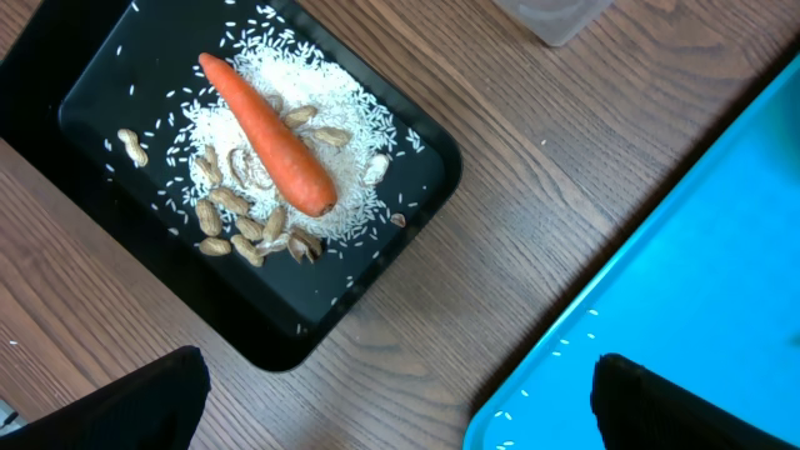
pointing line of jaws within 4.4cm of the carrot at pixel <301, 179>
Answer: Nope.
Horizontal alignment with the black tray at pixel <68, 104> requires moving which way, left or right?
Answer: left
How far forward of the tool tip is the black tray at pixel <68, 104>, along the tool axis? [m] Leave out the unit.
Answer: 0.226
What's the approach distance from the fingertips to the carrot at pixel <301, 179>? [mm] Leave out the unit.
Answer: 154
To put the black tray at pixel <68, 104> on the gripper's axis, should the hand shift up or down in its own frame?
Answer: up
